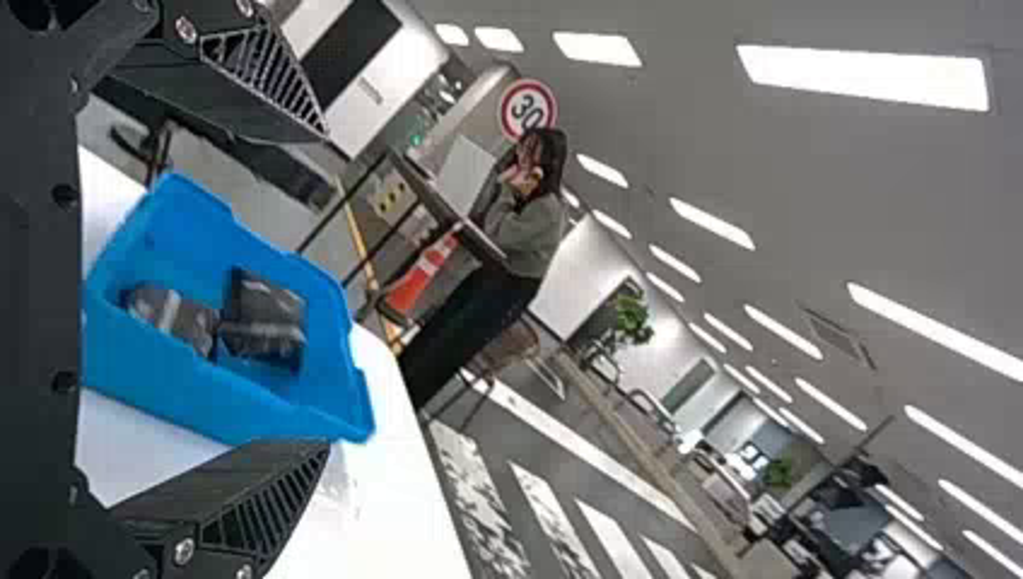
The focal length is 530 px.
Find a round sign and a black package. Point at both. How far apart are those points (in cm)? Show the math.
Round sign: pixel (527, 112), depth ~ 371.8 cm
Black package: pixel (179, 317), depth ~ 42.9 cm
Gap in the image plane ~ 131.6 cm
Depth gap = 371.8 - 42.9 = 328.9 cm
Distance = sqrt(gap in the image plane**2 + depth gap**2) = sqrt(131.6**2 + 328.9**2) = 354.3 cm
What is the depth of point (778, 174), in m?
3.67
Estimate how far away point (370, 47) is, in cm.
671.6
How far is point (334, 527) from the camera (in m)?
0.44
